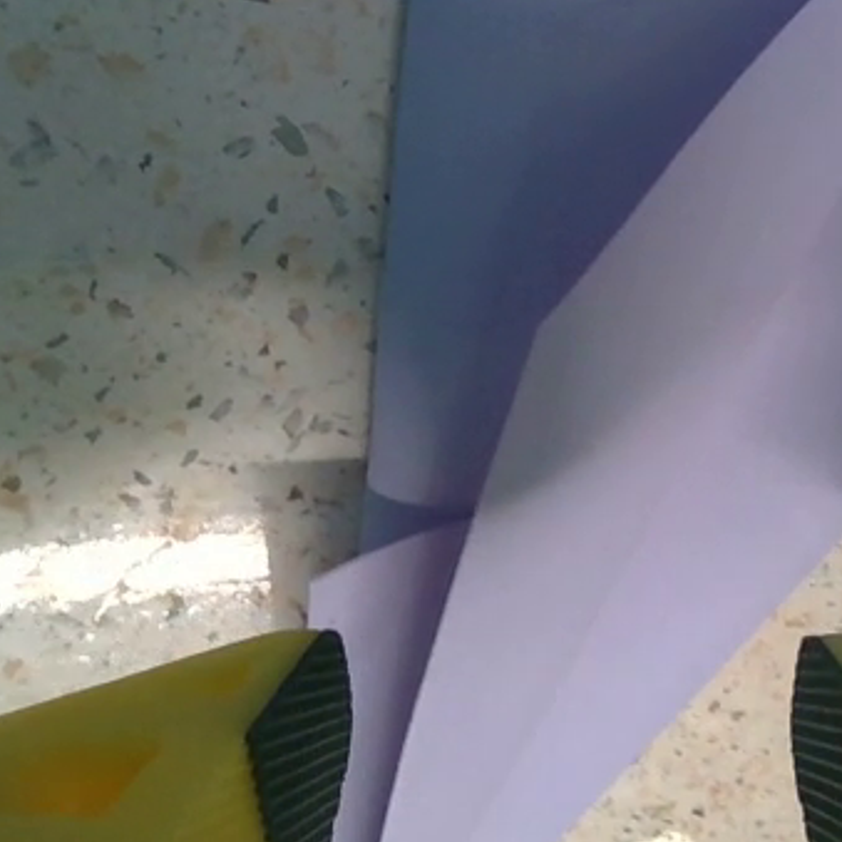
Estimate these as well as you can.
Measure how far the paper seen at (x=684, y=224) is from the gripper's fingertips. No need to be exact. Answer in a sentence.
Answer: The distance separating the paper seen at (x=684, y=224) from the fingertips is 0.07 m.
